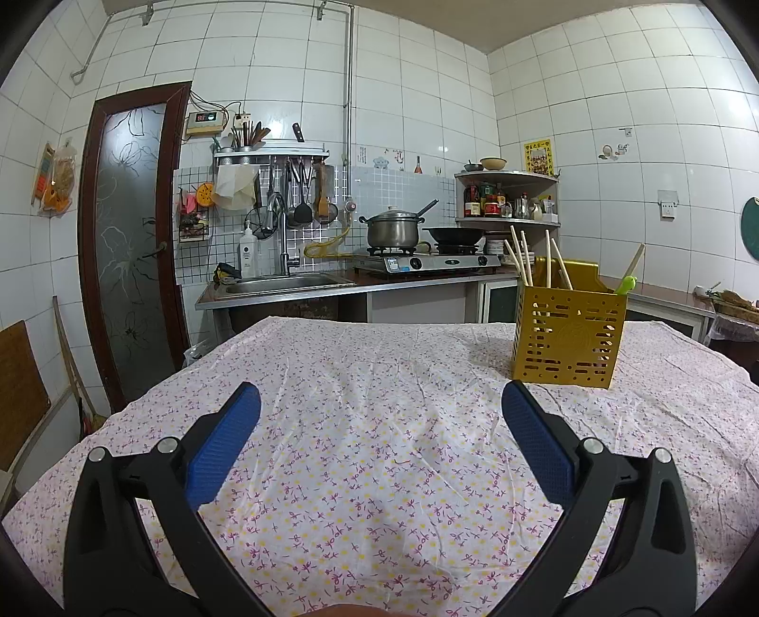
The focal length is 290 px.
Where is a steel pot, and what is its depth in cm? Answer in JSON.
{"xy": [393, 228], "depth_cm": 130.3}
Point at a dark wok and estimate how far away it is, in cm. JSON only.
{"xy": [459, 236], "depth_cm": 149.1}
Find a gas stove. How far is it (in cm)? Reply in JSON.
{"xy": [391, 264], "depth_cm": 118.3}
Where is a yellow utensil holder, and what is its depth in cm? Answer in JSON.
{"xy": [568, 339], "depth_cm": 32.0}
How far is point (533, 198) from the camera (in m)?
1.792
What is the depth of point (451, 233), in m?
1.493
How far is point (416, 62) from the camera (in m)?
1.582
